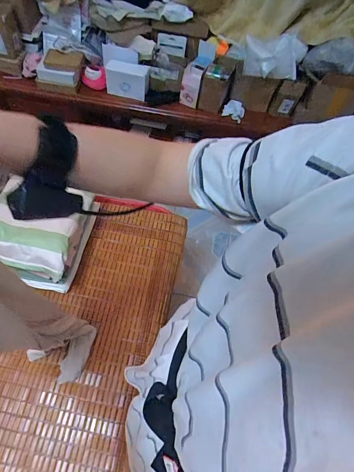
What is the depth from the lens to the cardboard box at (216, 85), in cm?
117.6
